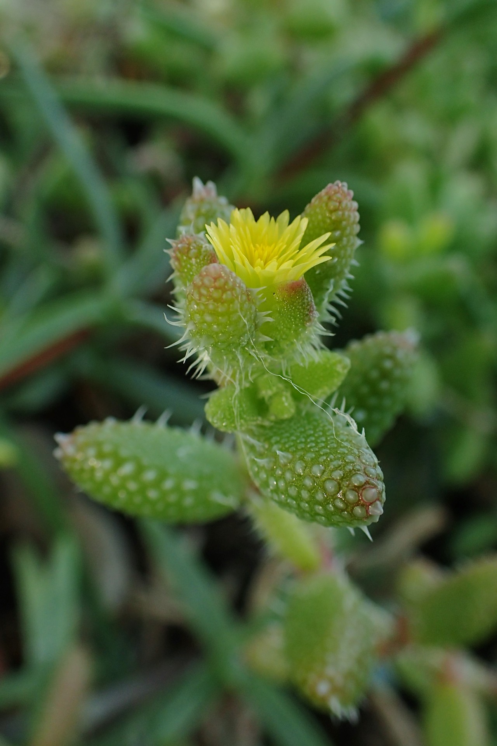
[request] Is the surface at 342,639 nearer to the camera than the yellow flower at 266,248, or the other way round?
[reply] The yellow flower at 266,248.
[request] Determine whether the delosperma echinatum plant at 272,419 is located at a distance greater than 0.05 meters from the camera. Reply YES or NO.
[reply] YES.
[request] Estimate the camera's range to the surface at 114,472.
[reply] I'd say 0.110 meters.
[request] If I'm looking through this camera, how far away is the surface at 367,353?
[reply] Looks like 0.112 meters.
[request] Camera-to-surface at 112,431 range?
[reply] Around 0.112 meters.
